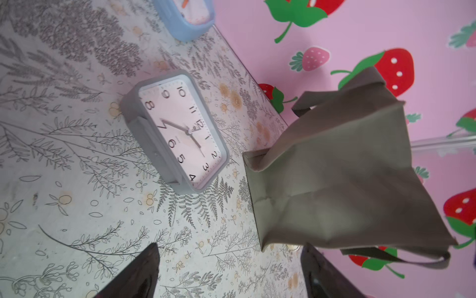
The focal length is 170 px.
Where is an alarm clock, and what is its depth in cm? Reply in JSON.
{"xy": [164, 109], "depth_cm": 21.9}
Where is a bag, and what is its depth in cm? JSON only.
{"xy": [338, 191], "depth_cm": 29.4}
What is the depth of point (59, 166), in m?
0.155
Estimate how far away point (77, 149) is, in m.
0.166
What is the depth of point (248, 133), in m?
0.406
